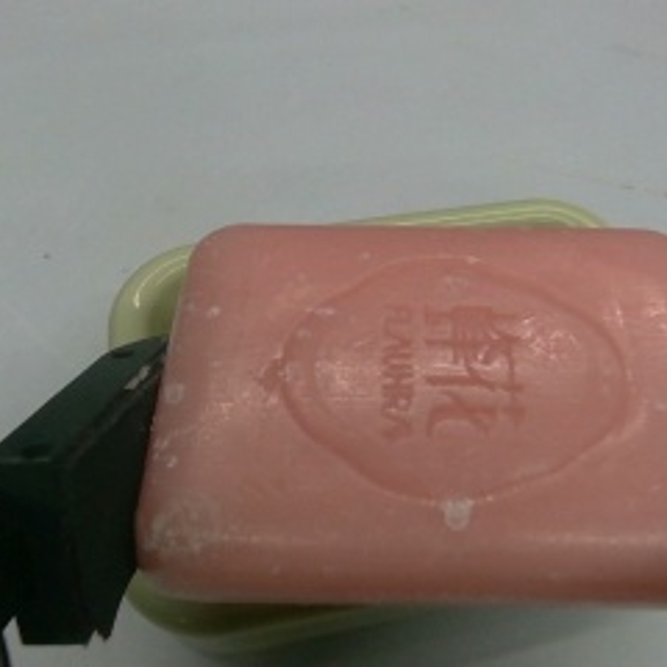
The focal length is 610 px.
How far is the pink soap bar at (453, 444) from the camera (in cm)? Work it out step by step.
Physical span ≈ 4.8 cm
Endpoints: (453, 229), (453, 598)
Span in pixels = 598 - 229 = 369 px
Distance from the camera = focal length × physical span / span in pixels = 610 × 4.8 / 369 = 7.9 cm
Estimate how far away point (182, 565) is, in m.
0.07
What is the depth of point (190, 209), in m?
0.19
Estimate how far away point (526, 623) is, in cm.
13.4
